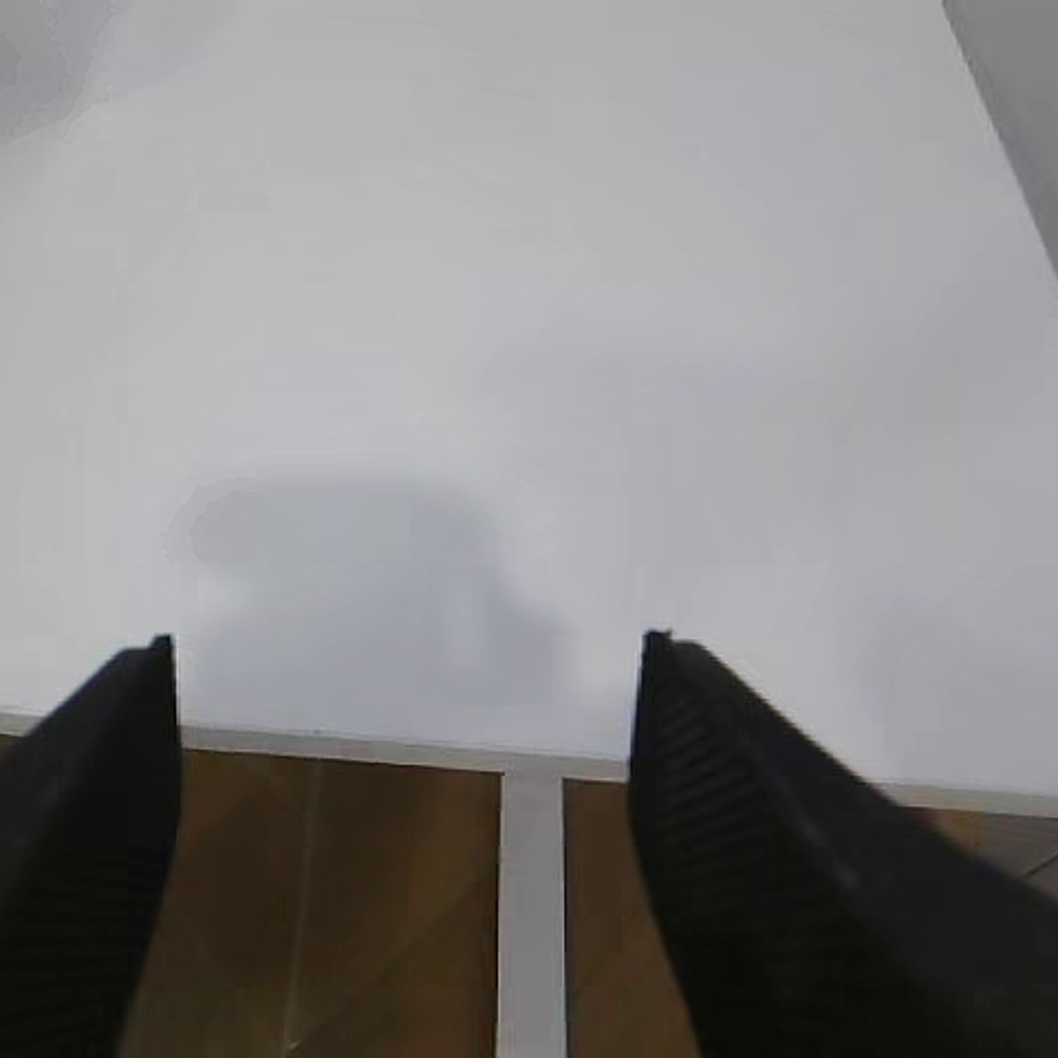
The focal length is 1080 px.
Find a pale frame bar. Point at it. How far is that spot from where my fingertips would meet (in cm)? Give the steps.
Where the fingertips would meet: pixel (404, 717), depth ~ 12.1 cm
Pale frame bar: pixel (532, 915), depth ~ 98.6 cm
Forward = object depth - fingertip depth = 98.6 - 12.1 = 86.5 cm
Right of the fingertips ~ 10.7 cm
Down from the fingertips ~ 36.1 cm
Total distance = sqrt(forward**2 + right**2 + down**2) = sqrt(86.5**2 + 10.7**2 + 36.1**2) = 94.3 cm
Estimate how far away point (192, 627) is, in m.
0.344
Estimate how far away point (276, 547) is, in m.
0.362
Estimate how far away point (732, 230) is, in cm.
46.8
